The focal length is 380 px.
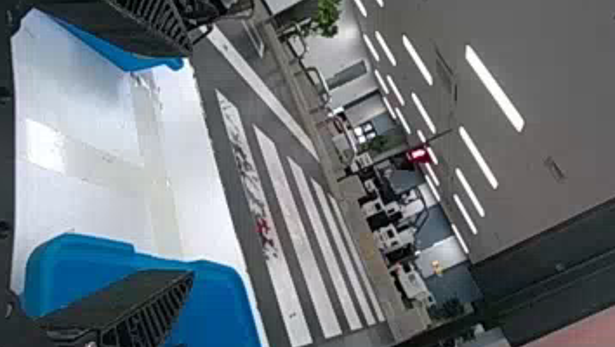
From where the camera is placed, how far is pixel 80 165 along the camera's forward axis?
0.397 meters

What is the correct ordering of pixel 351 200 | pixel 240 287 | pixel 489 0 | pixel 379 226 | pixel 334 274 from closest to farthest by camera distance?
pixel 240 287, pixel 489 0, pixel 334 274, pixel 351 200, pixel 379 226

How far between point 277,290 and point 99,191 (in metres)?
2.417

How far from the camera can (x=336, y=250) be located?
196.27 inches

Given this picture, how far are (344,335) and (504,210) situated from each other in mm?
4074

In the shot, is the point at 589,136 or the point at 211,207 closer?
the point at 211,207

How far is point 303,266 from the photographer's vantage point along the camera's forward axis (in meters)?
3.469

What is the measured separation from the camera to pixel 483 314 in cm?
138.4

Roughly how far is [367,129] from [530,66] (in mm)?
4777

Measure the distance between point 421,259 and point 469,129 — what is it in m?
4.433

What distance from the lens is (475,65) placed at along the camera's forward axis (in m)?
4.509

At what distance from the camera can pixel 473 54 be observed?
446.7 cm

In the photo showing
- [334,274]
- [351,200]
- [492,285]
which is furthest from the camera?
[351,200]

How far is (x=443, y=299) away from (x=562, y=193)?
6.664 m

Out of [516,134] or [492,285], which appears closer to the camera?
[492,285]

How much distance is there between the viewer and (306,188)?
16.593 feet

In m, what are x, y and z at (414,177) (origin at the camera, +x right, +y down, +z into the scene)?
(2.568, 0.102, 8.897)

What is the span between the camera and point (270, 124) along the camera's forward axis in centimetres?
479.5

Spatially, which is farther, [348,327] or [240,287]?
[348,327]

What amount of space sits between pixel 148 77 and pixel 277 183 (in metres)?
3.247

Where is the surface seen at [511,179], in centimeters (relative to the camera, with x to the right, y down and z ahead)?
(295.7, 8.9, 526.7)

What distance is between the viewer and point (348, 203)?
7.304 m

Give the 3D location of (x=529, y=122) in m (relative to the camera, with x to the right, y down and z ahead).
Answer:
(2.434, -0.562, 3.961)
